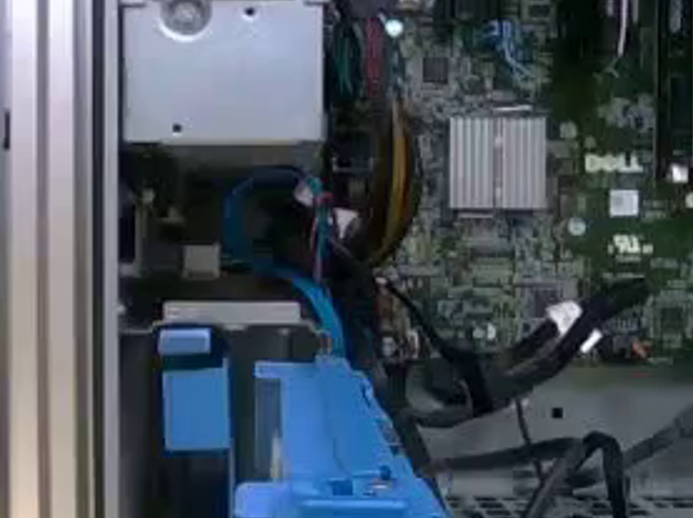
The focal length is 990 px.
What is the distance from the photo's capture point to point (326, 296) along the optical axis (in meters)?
0.369

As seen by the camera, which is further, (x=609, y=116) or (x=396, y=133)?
(x=609, y=116)

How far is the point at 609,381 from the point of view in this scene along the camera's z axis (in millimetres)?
475

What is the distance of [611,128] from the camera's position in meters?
0.464

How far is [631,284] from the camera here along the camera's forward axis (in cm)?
46.4

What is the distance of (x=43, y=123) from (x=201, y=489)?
198 millimetres

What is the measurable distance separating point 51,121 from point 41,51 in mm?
34

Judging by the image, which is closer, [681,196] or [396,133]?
[396,133]

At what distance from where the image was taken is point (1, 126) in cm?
46.3

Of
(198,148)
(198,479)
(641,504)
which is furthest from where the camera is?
(641,504)

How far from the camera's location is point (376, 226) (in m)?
0.390

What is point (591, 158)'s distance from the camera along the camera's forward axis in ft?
1.515

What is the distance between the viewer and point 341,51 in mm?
416

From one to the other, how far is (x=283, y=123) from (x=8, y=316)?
0.720 feet

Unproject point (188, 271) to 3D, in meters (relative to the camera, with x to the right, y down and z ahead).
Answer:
(-0.059, 0.005, 0.365)

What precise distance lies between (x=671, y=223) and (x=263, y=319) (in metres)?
0.232

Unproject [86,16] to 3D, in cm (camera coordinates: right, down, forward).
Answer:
(-12.4, -11.6, 46.8)

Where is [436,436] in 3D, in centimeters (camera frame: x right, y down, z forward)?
(4.1, 8.3, 46.1)

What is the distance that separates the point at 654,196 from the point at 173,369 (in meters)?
0.255

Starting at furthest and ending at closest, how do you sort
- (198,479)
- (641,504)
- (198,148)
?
1. (641,504)
2. (198,479)
3. (198,148)

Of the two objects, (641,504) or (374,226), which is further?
(641,504)

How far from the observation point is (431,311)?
18.00 inches
